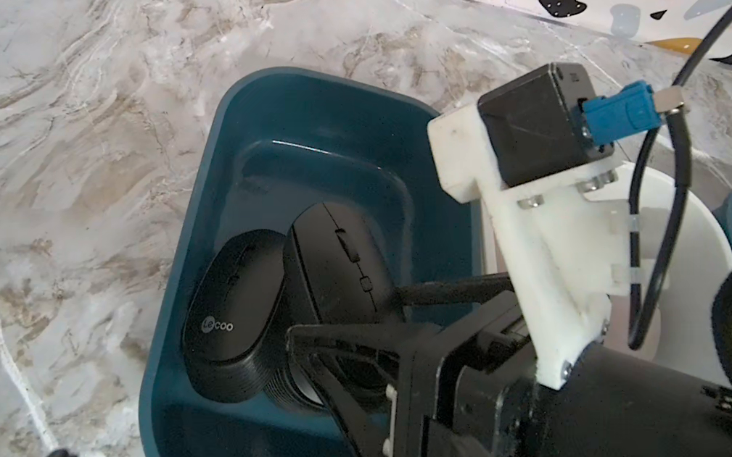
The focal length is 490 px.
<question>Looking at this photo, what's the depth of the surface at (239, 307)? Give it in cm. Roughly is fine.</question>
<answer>26</answer>
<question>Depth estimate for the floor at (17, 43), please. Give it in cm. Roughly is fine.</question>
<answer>31</answer>
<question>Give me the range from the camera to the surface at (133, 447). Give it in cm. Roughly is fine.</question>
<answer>26</answer>
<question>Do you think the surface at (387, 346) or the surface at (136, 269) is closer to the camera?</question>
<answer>surface at (387, 346)</answer>
